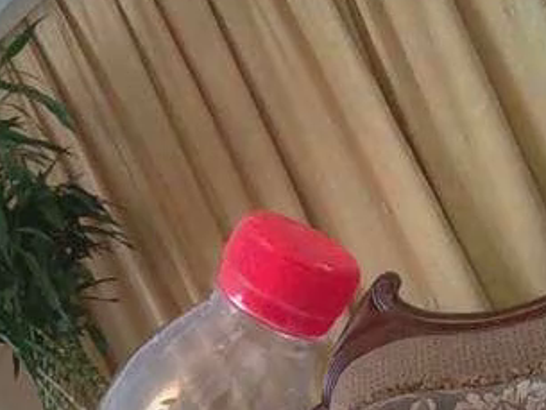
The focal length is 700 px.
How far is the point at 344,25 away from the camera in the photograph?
2.309 meters

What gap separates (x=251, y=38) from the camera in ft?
8.026

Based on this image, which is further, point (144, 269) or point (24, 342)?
point (144, 269)

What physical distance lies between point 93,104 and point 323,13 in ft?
3.083

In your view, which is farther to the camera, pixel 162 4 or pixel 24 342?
pixel 162 4

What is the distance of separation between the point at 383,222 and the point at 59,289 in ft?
3.454

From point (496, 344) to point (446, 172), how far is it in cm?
73.1

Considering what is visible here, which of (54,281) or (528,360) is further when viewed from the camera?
(54,281)

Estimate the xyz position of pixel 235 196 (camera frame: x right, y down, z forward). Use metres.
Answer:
(-0.137, -0.029, 2.528)

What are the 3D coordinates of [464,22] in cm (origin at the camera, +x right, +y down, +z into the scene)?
(53.2, -51.2, 220.2)

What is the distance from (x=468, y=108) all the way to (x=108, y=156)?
1.297 m

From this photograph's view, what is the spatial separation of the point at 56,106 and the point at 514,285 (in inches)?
60.07

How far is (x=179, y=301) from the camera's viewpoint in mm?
2617

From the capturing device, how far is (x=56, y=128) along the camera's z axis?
2.729 metres

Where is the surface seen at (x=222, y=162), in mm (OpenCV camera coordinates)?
(-182, -150, 2532)

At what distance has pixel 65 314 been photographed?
2.077 metres

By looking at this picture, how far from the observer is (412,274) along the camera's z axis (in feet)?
7.647

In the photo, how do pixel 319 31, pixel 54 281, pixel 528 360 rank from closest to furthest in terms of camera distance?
pixel 528 360 < pixel 54 281 < pixel 319 31

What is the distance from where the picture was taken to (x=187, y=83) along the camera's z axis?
8.368ft

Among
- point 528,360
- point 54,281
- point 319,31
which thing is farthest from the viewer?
point 319,31

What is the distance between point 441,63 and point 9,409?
6.998 feet

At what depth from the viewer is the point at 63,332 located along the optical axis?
2.103 m

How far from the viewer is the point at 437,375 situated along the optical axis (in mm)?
1644
